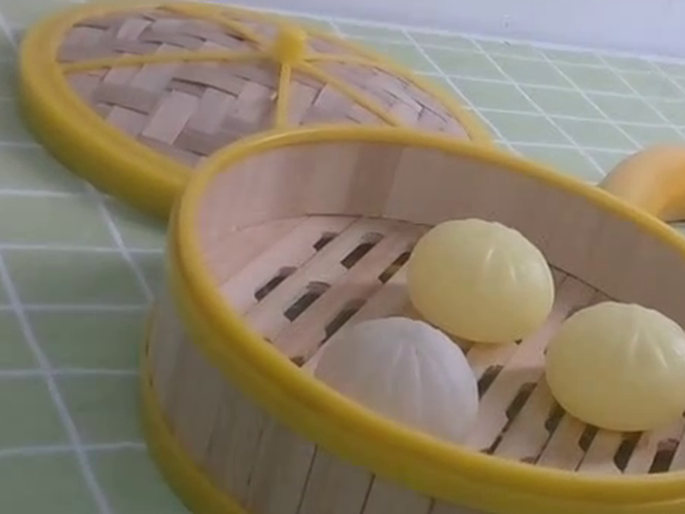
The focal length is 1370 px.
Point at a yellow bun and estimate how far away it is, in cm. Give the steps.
Position in the image: (480, 271)
Edges: (410, 257), (551, 304)
Size in pixels = sqrt((551 - 410)**2 + (304 - 257)**2) = 149 px
Physical size ~ 5.3 cm
Distance from the camera = focal length * physical size / size in pixels = 1370 * 5.3 / 149 = 48.7 cm
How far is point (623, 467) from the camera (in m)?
0.462
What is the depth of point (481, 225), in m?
0.489
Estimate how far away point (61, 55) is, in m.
0.596
